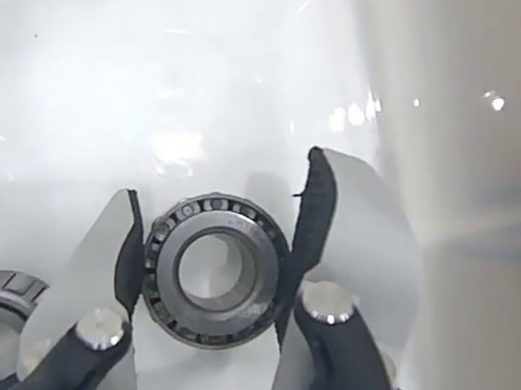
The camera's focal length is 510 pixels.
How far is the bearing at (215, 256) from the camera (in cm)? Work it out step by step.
Real span ≈ 3.8 cm
Edge pixels: (199, 348), (227, 194)
Span in pixels = √((227 − 199)² + (348 − 194)²) = 157 px
Depth = focal length × real span ÷ span in pixels = 510 × 3.8 ÷ 157 = 12.3 cm
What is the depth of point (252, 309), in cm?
12.0
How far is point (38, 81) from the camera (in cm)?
13.4
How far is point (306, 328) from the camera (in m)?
0.080
